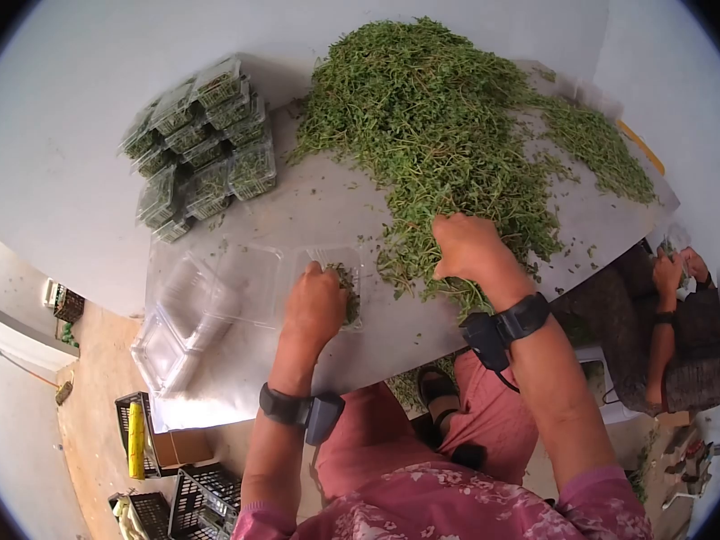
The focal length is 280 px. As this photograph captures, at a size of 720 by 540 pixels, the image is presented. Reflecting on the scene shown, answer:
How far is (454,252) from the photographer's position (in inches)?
11.84

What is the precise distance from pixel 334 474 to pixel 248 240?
17.97 inches

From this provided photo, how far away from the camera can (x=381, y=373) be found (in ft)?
1.196

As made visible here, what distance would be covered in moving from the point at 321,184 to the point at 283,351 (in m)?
0.360

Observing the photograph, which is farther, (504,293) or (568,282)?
(568,282)

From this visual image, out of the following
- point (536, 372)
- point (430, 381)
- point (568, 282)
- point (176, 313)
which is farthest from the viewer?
point (430, 381)

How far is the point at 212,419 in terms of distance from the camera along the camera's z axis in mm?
365

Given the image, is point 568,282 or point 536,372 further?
point 568,282

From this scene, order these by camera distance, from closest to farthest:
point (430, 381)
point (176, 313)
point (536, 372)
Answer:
1. point (536, 372)
2. point (176, 313)
3. point (430, 381)

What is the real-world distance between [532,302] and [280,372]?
0.284 metres

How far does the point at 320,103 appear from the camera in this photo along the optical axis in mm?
610

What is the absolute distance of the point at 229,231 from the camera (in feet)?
1.721

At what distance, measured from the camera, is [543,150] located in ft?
1.658

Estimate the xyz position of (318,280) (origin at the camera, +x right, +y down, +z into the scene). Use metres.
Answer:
(-0.051, 0.014, 0.340)

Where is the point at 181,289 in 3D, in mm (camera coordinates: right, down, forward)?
(-323, 32, 425)

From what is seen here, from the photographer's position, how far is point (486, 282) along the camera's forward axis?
26.7 centimetres

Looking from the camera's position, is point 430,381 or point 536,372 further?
point 430,381

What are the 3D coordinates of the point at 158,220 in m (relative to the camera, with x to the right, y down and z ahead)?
(-0.443, -0.112, 0.483)

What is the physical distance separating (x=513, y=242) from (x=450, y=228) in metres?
0.146

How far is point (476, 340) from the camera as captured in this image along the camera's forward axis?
268 mm

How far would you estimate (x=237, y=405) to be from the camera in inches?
14.66

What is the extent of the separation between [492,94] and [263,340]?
0.813 m

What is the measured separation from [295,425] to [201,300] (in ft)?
0.932
